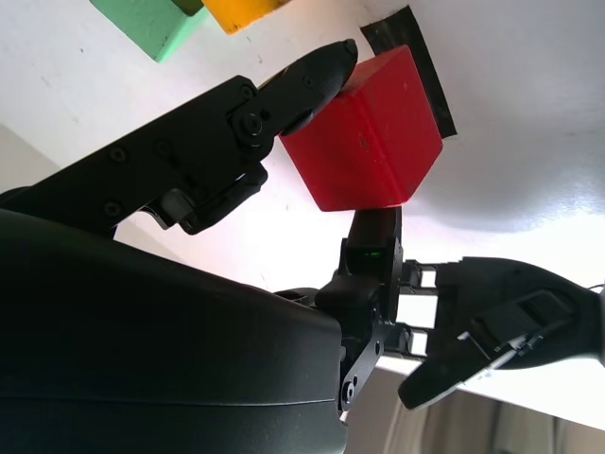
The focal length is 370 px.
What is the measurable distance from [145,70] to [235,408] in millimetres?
316

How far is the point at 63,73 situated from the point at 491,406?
8.286 feet

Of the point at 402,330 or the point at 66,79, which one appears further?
the point at 66,79

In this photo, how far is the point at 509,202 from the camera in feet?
0.87

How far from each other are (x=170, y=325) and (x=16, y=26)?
409mm

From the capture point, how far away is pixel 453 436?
85.12 inches

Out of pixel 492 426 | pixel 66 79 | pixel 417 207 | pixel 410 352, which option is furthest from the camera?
pixel 492 426

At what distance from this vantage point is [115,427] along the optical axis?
51 millimetres

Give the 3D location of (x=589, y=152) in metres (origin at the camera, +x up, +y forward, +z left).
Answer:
(0.042, 0.208, -0.158)

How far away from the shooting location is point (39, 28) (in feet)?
1.04

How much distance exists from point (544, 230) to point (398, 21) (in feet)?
0.62

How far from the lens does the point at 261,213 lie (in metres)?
0.44

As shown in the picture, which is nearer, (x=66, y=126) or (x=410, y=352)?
(x=410, y=352)

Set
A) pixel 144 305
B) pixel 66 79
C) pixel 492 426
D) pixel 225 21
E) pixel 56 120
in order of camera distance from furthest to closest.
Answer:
pixel 492 426, pixel 56 120, pixel 66 79, pixel 225 21, pixel 144 305

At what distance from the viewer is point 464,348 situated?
20.5 centimetres

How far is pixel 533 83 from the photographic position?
0.617ft

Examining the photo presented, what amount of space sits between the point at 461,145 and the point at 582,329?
131 mm

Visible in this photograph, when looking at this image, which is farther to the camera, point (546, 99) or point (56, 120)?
point (56, 120)

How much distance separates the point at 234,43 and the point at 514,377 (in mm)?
561

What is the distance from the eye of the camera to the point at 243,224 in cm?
48.5

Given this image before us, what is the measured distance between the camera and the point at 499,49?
18.1 centimetres

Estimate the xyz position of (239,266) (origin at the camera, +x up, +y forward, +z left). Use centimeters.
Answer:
(-6.6, 63.8, 12.2)

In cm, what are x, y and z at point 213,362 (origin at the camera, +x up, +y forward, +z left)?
(-2.3, 6.4, 1.7)
